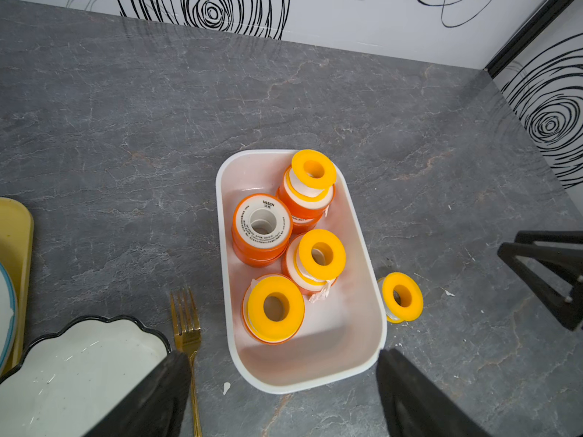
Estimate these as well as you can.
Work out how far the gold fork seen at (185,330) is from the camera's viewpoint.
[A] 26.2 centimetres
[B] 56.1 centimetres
A
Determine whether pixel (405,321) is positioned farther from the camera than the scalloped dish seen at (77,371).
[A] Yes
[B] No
A
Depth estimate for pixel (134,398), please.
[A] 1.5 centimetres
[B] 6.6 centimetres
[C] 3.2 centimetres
B
